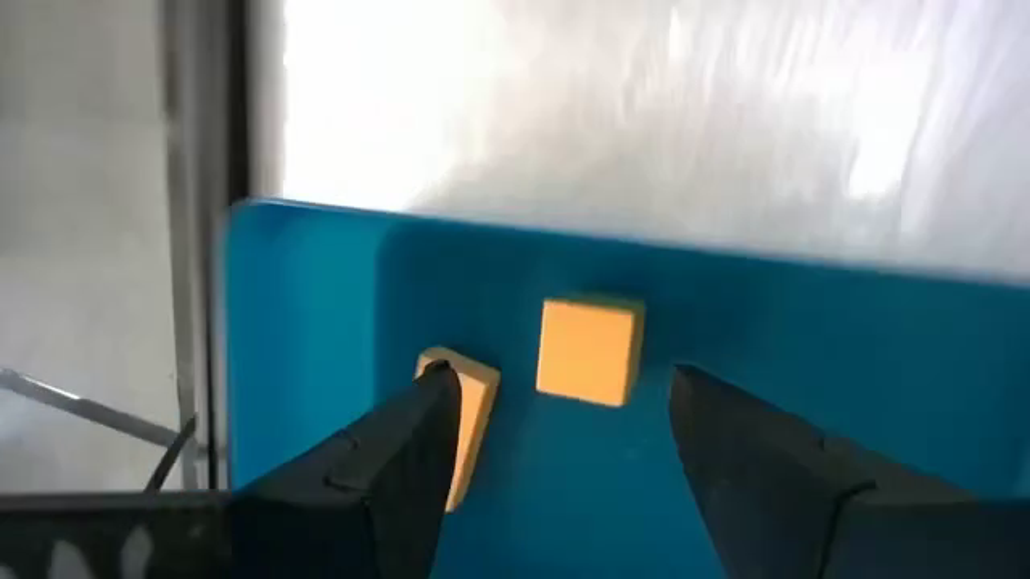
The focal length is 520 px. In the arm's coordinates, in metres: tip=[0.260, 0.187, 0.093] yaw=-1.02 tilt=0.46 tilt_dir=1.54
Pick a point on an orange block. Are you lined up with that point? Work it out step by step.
Orange block: pixel (477, 377)
Spot straight below the gripper: (628, 333)
Offset right in the image ≈ -0.068 m
Offset up in the image ≈ -0.027 m
Image right, in the arm's axes = (cos(yaw), sin(yaw)) = (cos(-1.02), sin(-1.02)) = (0.523, -0.852)
Image up, in the arm's axes = (-sin(yaw), cos(yaw)) = (0.852, 0.523)
Move = offset right · image right + offset up · image up = -0.068 · (0.523, -0.852) + (-0.027) · (0.852, 0.523) = (-0.059, 0.044) m
Goal = tip + move = (0.260, 0.187) + (-0.059, 0.044) = (0.201, 0.231) m
Distance to move = √((-0.059)² + 0.044²) = 0.074 m
Lined up (within 0.02 m)? 0.074 ≥ 0.02, so no
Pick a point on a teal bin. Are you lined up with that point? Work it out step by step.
Teal bin: pixel (881, 353)
Spot straight below the gripper: (628, 333)
Offset right in the image ≈ 0.081 m
Offset up in the image ≈ -0.010 m
Image right, in the arm's axes = (cos(yaw), sin(yaw)) = (cos(-1.02), sin(-1.02)) = (0.523, -0.852)
Image up, in the arm's axes = (-sin(yaw), cos(yaw)) = (0.852, 0.523)
Move = offset right · image right + offset up · image up = 0.081 · (0.523, -0.852) + (-0.010) · (0.852, 0.523) = (0.034, -0.074) m
Goal = tip + move = (0.260, 0.187) + (0.034, -0.074) = (0.294, 0.113) m
Distance to move = √(0.034² + (-0.074)²) = 0.081 m
Lined up (within 0.02 m)? 0.081 ≥ 0.02, so no
